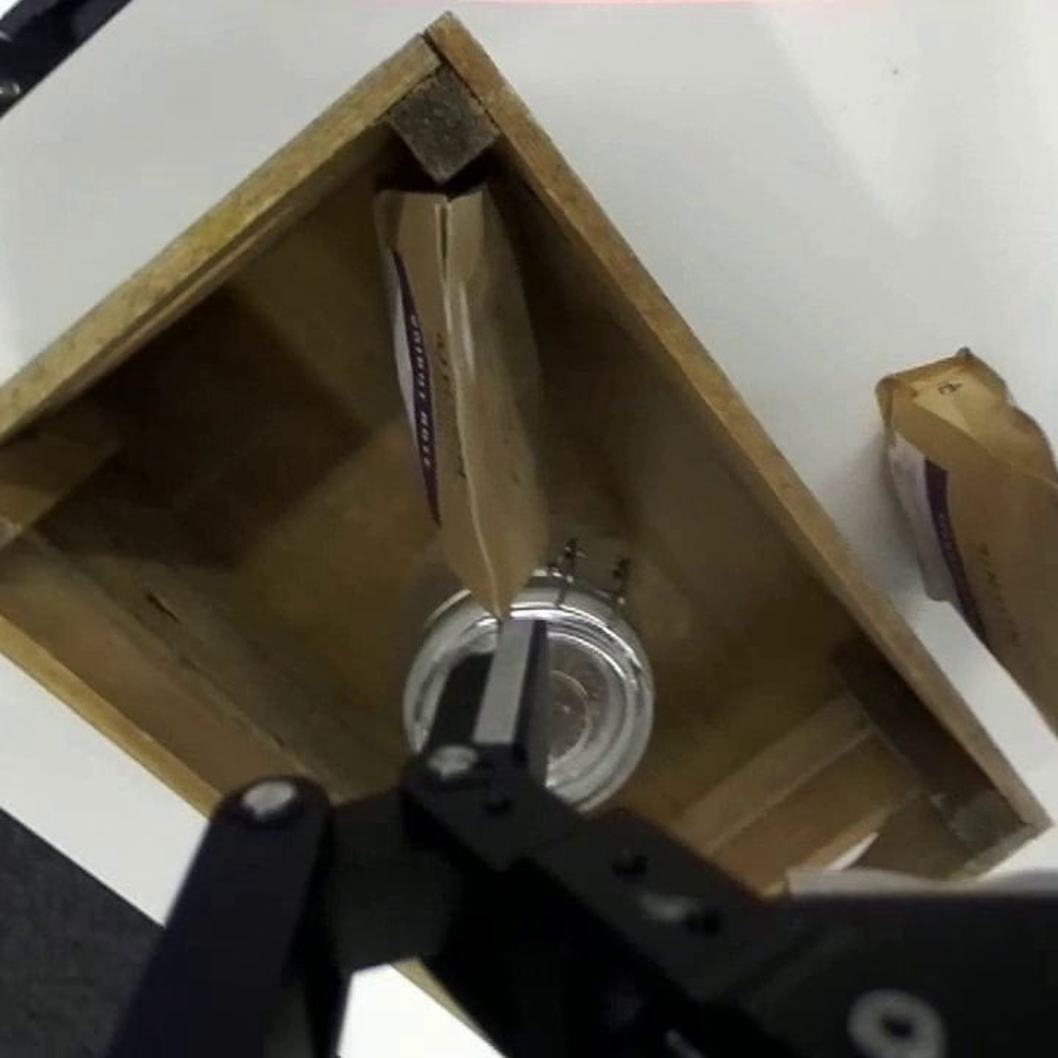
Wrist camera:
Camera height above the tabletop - 0.44 meters
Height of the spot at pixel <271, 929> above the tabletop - 0.36 meters
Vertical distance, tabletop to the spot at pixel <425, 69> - 0.14 meters
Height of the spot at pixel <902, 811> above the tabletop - 0.09 meters
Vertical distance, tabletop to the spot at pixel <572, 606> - 0.10 meters
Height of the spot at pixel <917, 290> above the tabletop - 0.00 meters
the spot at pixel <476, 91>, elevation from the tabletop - 0.14 meters
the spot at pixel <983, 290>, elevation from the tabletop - 0.00 meters
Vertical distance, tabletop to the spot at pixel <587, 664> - 0.10 meters
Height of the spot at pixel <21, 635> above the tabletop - 0.13 meters
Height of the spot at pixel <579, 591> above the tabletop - 0.09 meters
